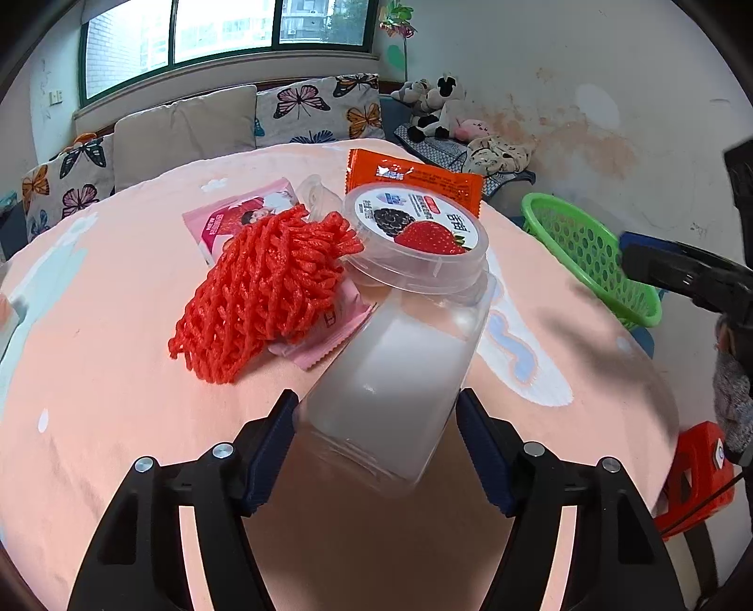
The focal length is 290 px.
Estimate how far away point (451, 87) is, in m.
0.940
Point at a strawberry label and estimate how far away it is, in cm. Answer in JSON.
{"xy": [427, 223], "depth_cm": 15.0}
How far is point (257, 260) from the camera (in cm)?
10.6
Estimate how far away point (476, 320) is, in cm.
19.5
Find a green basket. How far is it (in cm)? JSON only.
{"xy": [573, 236], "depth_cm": 41.8}
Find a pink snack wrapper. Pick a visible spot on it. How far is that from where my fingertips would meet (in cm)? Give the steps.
Where the fingertips would meet: at (374, 395), depth ≈ 13.1 cm
Pink snack wrapper: at (333, 327), depth ≈ 15.4 cm
Forward = object depth - fingertip depth = 15.4 - 13.1 = 2.3 cm
Right of the fingertips ≈ -2.2 cm
Down from the fingertips ≈ -3.1 cm
Total distance = √(forward² + right² + down²) = √(2.3² + (-2.2)² + (-3.1)²) = 4.4 cm
